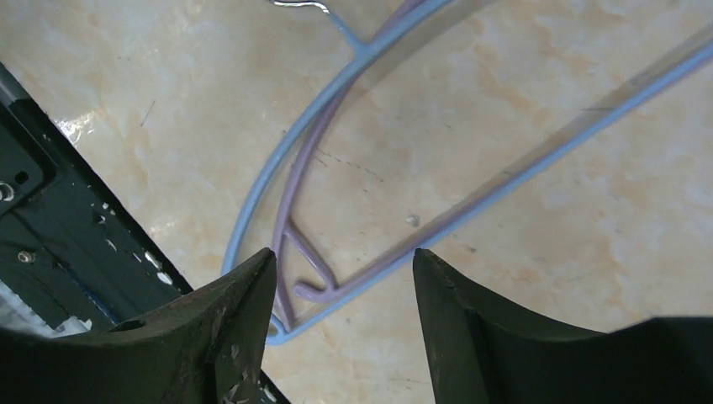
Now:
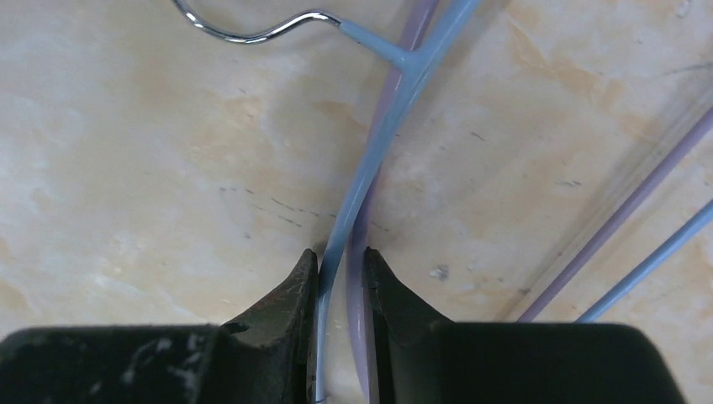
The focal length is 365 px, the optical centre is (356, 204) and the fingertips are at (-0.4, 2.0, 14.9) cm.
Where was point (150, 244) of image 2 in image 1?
[231, 160]
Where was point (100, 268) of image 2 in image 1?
[198, 169]
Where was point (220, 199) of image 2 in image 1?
[280, 137]
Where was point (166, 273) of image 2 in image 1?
[235, 180]
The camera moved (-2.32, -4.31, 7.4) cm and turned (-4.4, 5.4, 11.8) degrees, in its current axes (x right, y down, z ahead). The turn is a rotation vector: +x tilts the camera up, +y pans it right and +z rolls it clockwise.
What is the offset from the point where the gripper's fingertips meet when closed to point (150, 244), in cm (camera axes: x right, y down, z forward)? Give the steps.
In image 1: (231, 160)
Lens distortion: small
Without the rotation = (231, 160) rotated by (4.4, -5.4, -11.8) degrees = (180, 161)
Disparity in y = 161 - 244 = -83 px
Pixels from centre = 161 - 204 = -43 px
Depth = (focal length × move down - pixels from centre × move ahead) / disparity = (365 × (-4.31) - (-43) × 7.4) / (-83) = (-1573.15 - (-318.2)) / (-83) = -1254.95 / (-83) = 15.1 cm
Right of the camera = (x - centre x) × depth / focal length = (150 - 356) × 15.1 / 365 = -8.5 cm
Down from the camera = (y - centre y) × depth / focal length = (244 - 204) × 15.1 / 365 = 1.7 cm
From the fingertips = (right, down, depth) - fingertips = (-8.5, 1.7, 15.1) - (-0.4, 2.0, 14.9) = (-8.1, -0.3, 0.2) cm
If I closed now, would that point be between the fingertips? no
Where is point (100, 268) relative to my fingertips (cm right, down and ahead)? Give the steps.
In image 1: (198, 169)
Lens distortion: small
Without the rotation = (198, 169) rotated by (4.4, -5.4, -11.8) degrees = (147, 177)
Disparity in y = 177 - 268 = -91 px
Pixels from centre = 177 - 204 = -27 px
Depth = (focal length × move down - pixels from centre × move ahead) / disparity = (365 × (-4.31) - (-27) × 7.4) / (-91) = (-1573.15 - (-199.8)) / (-91) = -1373.35 / (-91) = 15.1 cm
Right of the camera ≈ -10.8 cm
Down from the camera ≈ 2.7 cm
From the fingertips = (right, down, depth) - fingertips = (-10.8, 2.7, 15.1) - (-0.4, 2.0, 14.9) = (-10.4, 0.7, 0.2) cm
If I closed now, would that point be between the fingertips? no
